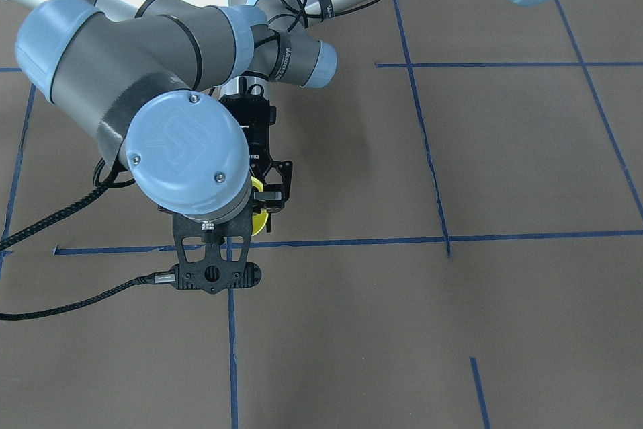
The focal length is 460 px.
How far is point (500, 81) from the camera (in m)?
1.013
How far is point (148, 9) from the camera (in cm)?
43.1
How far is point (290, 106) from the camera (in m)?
0.965
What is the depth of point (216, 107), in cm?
29.3
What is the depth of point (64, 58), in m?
0.318
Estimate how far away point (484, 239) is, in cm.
85.7
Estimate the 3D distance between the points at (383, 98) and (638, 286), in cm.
58.0
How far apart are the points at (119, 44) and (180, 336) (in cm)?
56.4
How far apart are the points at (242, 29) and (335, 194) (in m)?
0.487
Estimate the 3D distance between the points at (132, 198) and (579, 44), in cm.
105.4
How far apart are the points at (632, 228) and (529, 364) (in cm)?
35.5
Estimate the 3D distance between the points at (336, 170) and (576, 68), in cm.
61.7
